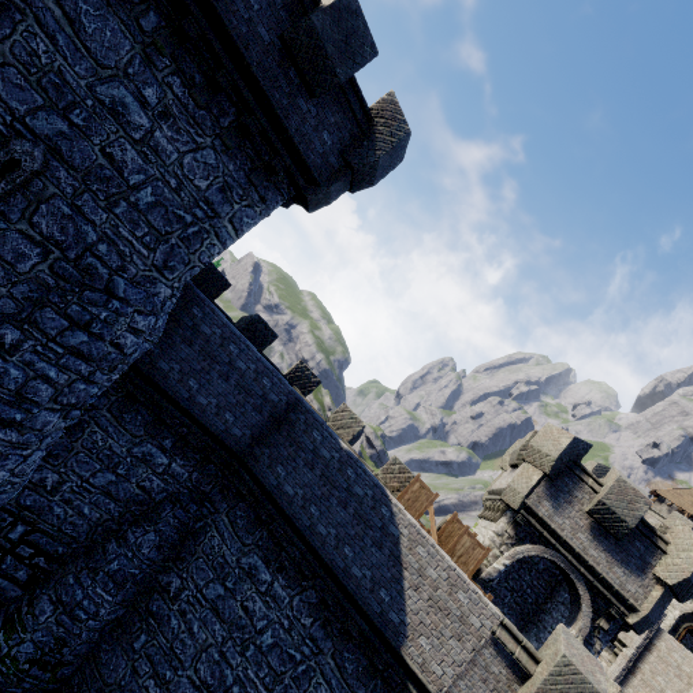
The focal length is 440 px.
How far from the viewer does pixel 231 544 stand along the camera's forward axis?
14028 millimetres

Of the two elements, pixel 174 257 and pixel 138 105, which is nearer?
pixel 138 105

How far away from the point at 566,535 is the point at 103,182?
1787cm

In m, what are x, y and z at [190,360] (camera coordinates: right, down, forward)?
(-4.46, 0.33, 12.96)

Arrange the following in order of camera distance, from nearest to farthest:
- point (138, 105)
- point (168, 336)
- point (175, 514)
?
point (138, 105), point (168, 336), point (175, 514)

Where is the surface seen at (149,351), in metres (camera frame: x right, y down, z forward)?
(-5.42, 0.09, 12.49)

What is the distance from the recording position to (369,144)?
412 inches

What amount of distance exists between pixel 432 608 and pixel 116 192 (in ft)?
42.1

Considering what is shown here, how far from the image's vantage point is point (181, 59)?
332 inches

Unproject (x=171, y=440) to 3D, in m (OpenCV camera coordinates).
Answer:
(-5.26, 2.79, 13.83)

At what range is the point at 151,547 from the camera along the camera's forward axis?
13651 millimetres

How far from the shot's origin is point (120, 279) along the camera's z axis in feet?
31.5

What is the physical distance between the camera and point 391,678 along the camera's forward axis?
12.4m

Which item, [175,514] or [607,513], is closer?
[175,514]

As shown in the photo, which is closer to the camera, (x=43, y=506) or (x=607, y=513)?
(x=43, y=506)

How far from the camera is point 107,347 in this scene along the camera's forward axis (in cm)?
982

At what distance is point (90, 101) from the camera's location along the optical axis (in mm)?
8040

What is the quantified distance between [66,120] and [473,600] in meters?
14.6

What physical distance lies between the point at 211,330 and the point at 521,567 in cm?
1704

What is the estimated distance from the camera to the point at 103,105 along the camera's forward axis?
8.16 m

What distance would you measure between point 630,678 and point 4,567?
2952 cm

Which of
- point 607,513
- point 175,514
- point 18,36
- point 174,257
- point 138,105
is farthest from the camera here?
point 607,513

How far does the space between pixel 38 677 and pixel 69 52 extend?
48.7 feet
